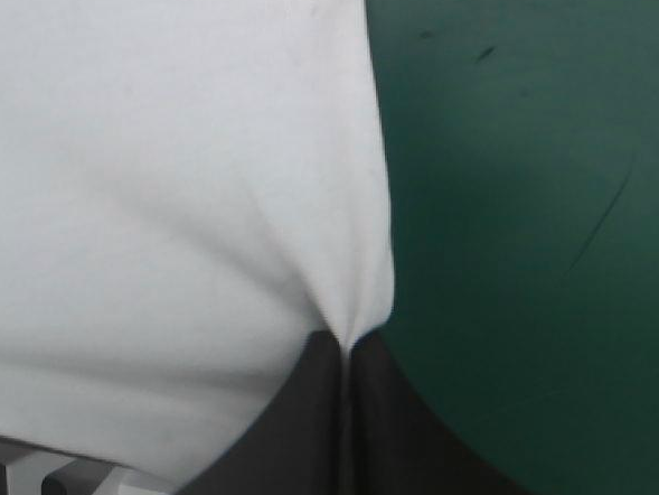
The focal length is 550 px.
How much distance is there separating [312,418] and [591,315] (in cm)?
13.5

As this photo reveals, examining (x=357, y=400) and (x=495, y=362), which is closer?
(x=357, y=400)

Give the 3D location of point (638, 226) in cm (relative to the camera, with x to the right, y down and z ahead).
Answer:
(9.8, -0.7, 17.6)

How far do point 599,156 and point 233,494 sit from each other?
153mm

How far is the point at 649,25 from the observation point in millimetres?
159

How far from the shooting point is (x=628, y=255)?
17.9cm

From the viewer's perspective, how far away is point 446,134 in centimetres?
17.4

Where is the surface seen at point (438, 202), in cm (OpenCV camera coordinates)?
(3.6, -1.5, 18.1)

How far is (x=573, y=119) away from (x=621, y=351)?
0.263 feet

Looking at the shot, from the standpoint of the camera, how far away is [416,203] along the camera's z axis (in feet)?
0.596

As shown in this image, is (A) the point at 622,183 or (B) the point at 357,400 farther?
(A) the point at 622,183

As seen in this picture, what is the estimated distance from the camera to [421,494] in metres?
0.065

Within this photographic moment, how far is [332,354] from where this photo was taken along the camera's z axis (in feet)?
0.349

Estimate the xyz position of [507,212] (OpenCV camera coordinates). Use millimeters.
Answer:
(58, -11, 179)

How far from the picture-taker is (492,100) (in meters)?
0.169

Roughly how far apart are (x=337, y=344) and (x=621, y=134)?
0.386ft

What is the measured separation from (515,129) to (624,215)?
0.045m

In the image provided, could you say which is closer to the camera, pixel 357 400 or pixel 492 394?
pixel 357 400

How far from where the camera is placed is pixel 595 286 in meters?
0.183

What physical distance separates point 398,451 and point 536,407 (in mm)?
141

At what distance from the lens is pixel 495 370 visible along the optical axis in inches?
7.70
